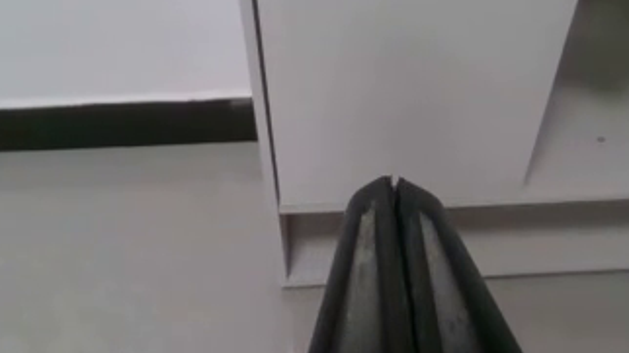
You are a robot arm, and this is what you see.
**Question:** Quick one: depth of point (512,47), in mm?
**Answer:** 467

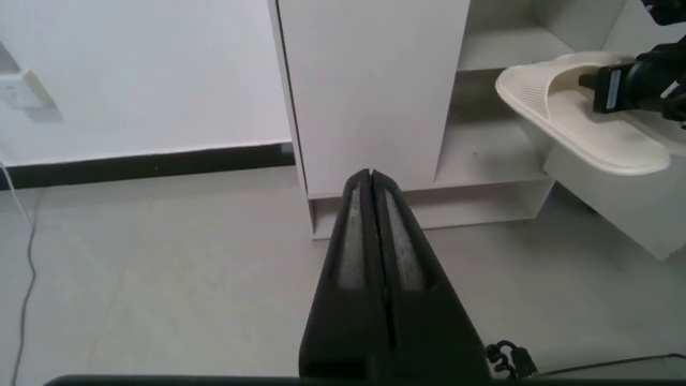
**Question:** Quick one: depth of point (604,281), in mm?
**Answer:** 633

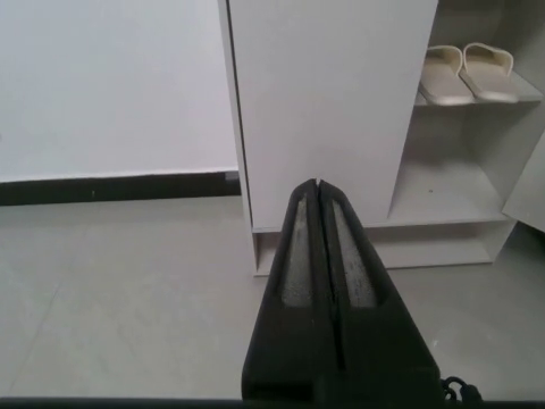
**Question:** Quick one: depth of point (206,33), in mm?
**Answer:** 634

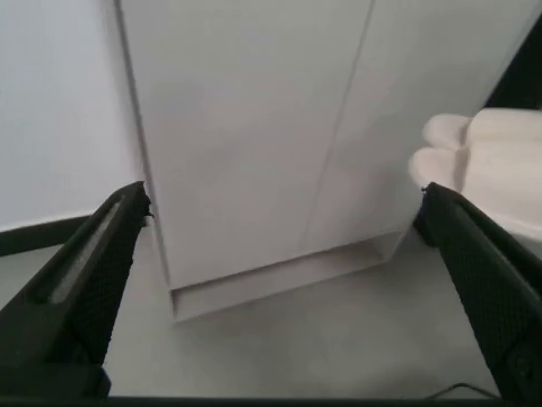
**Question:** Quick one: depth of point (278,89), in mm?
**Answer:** 362

